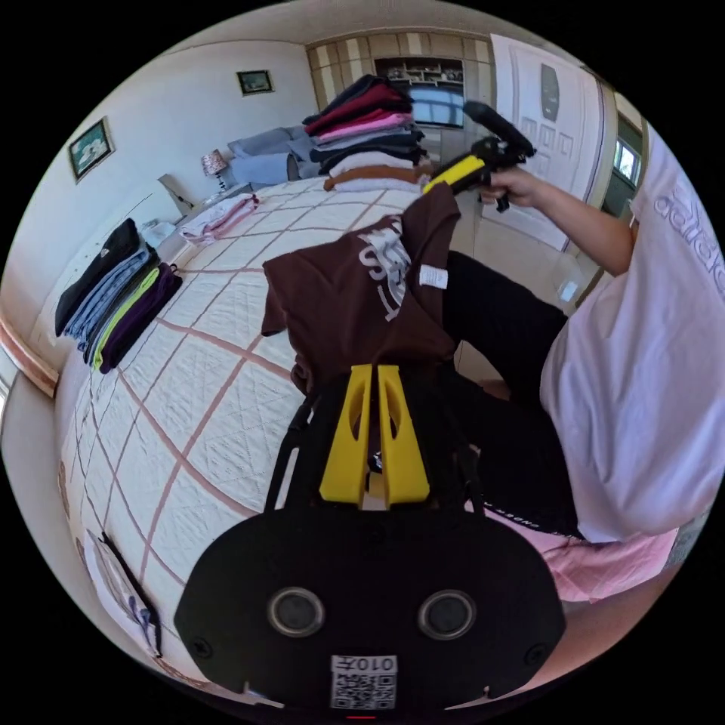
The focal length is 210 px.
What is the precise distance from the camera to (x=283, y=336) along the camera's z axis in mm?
349

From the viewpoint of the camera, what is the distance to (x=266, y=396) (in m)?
0.304

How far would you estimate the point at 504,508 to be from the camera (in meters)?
0.236

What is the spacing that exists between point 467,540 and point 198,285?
76.6 cm

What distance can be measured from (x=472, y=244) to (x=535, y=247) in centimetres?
88.9

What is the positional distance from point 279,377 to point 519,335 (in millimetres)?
483

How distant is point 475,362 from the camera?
40.90 inches

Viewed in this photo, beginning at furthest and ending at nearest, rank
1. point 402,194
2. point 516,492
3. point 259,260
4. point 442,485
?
point 402,194 → point 259,260 → point 516,492 → point 442,485

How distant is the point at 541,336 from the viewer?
0.355 meters

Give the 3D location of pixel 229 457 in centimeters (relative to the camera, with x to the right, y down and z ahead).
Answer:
(-20.1, 13.0, 26.0)

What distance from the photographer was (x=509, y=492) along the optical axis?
9.24 inches

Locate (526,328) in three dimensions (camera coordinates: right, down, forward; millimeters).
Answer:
(348, -87, 375)

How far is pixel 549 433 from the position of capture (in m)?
0.255

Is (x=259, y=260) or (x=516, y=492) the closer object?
(x=516, y=492)

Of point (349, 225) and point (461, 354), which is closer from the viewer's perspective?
point (349, 225)

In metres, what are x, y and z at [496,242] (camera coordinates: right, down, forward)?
(1.322, -1.276, 1.651)

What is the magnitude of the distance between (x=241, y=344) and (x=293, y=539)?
380 millimetres

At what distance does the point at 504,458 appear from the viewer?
25.0 cm

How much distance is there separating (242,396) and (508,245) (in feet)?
8.127

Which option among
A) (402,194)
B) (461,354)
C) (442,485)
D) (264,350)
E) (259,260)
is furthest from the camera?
(461,354)

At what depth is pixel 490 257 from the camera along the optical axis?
151.5cm

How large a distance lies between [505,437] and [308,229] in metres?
0.703

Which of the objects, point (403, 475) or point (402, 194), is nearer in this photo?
point (403, 475)
